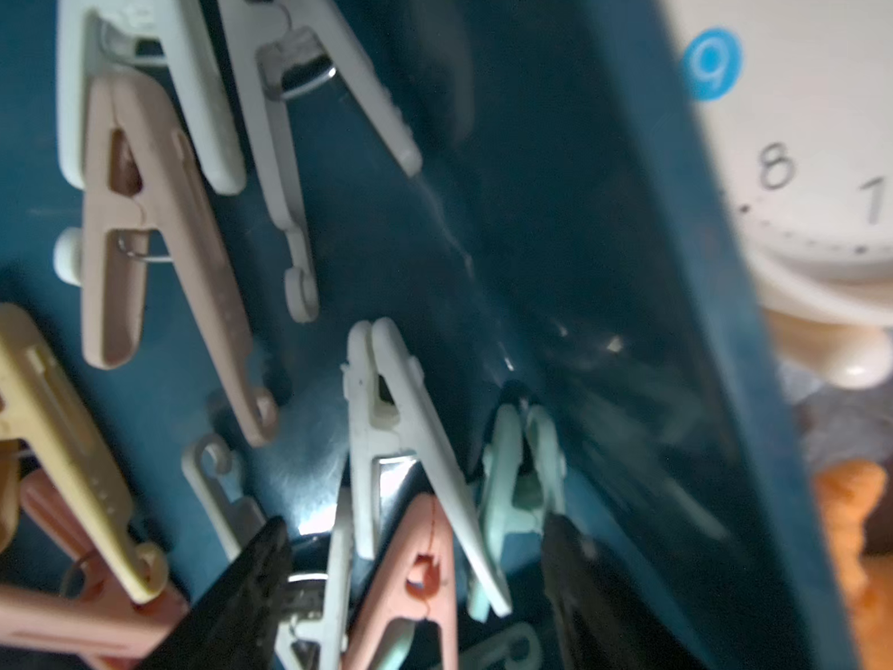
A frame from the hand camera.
**To start with the rightmost of the two items in the image, which should the arm pick up, the white clock @ (821, 162) or the salmon-pink clothespin @ (415, 579)?**
the white clock

**Suppose someone nudged the white clock @ (821, 162) closer to the gripper. In the camera's view, would it shift left or right?**
left

**A list sorted from nearest to farthest from the camera puts the salmon-pink clothespin @ (415, 579) before the white clock @ (821, 162). Is that order wrong or correct?**
wrong

**In a depth map coloured red for near and blue for far, would the salmon-pink clothespin @ (415, 579) be redder than the white clock @ (821, 162)?**
no

